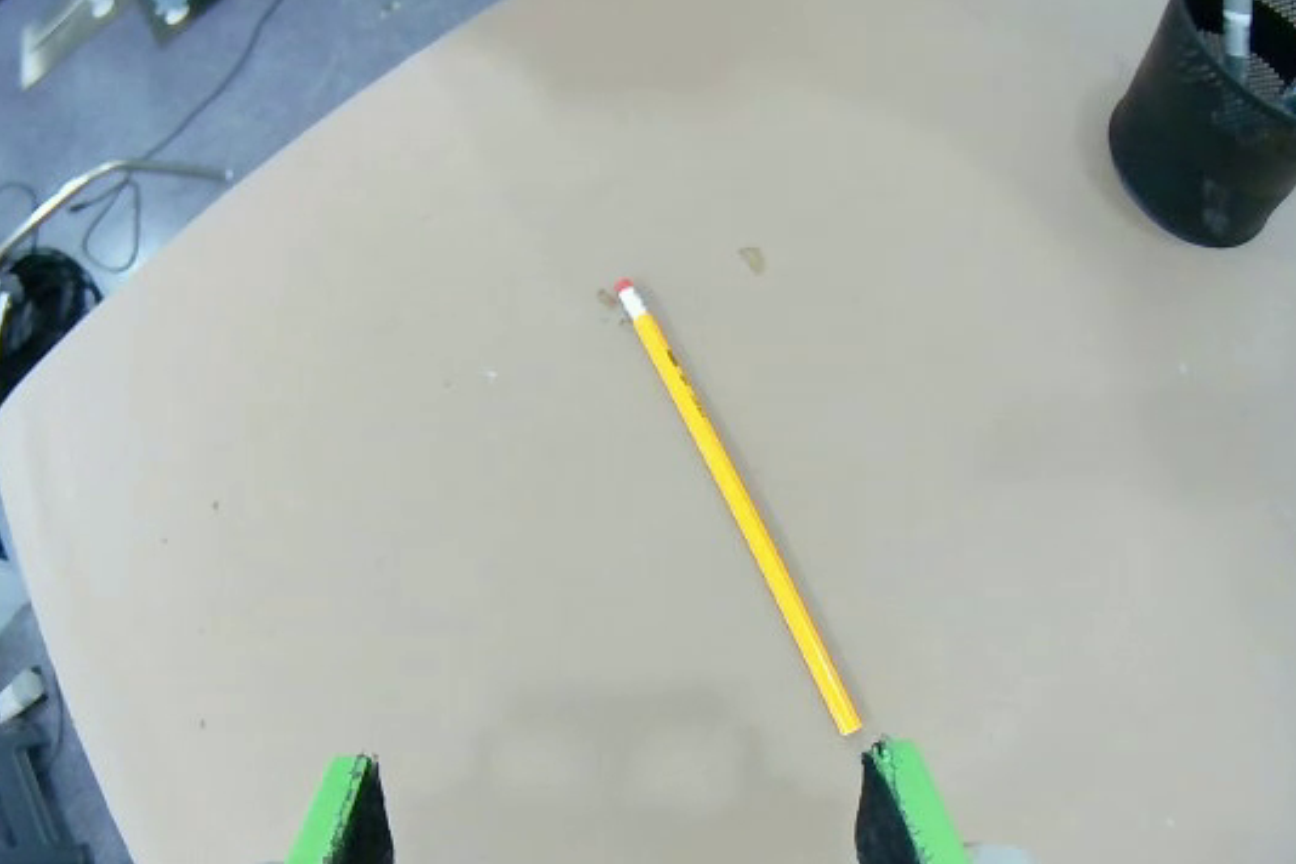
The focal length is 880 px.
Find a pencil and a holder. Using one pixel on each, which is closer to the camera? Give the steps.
Pencil: at (743, 503), depth ≈ 30.6 cm
Holder: at (1236, 88), depth ≈ 19.5 cm
Depths: 19.5 < 30.6
Closer to the camera: holder
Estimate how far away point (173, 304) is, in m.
0.386
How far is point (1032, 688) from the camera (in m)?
0.278
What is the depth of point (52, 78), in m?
1.671
